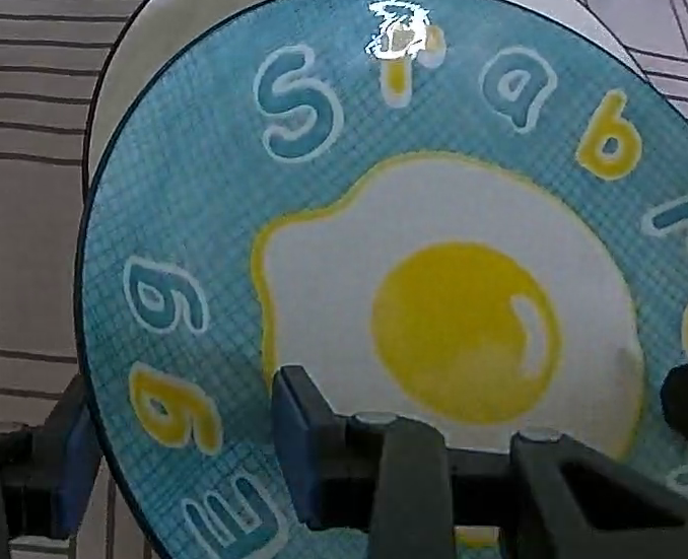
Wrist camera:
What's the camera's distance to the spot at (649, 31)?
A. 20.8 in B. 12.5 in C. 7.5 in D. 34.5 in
B
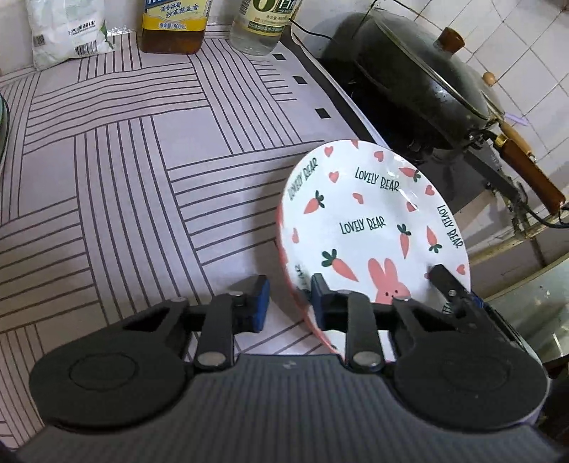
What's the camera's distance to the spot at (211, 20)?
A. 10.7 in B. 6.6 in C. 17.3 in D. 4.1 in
A
